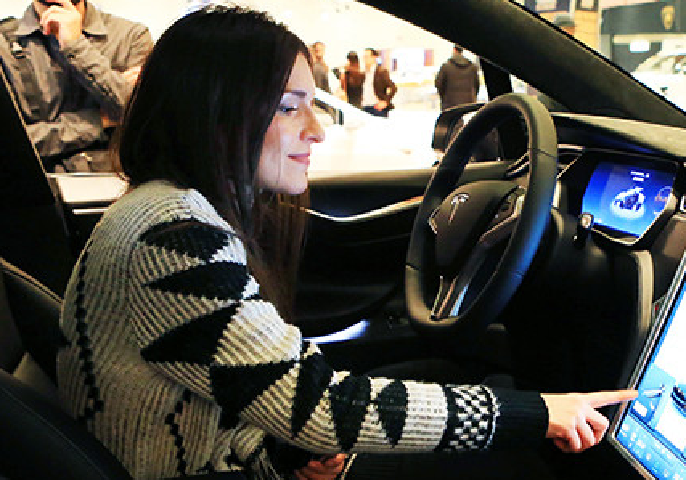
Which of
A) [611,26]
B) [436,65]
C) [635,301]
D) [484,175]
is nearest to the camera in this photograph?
[635,301]

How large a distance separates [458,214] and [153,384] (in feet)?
2.44

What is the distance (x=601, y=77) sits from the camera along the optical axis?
5.65 ft

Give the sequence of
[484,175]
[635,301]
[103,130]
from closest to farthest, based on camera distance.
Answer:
1. [635,301]
2. [484,175]
3. [103,130]

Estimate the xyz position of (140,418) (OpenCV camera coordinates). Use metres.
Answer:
(-0.26, 0.23, 1.04)

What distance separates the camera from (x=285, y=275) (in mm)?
1457

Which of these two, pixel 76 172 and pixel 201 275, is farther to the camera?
pixel 76 172

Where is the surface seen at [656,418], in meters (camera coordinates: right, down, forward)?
(0.48, 0.28, 1.23)

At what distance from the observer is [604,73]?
5.66 ft

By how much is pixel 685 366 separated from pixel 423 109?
18.4 feet

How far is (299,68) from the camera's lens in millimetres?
1182

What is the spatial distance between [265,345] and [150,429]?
21cm

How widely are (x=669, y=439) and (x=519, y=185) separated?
0.55m

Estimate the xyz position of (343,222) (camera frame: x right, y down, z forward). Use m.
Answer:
(0.00, -0.05, 2.48)

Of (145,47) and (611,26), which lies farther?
(611,26)

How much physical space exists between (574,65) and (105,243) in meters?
1.12

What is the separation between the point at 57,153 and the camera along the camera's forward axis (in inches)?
96.0

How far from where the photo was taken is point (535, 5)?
71.7 inches

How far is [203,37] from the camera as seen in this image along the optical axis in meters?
1.11

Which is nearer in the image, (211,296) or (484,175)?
(211,296)

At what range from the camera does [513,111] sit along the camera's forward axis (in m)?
1.45

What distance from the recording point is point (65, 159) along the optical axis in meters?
2.46

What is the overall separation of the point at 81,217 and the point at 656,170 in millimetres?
1533
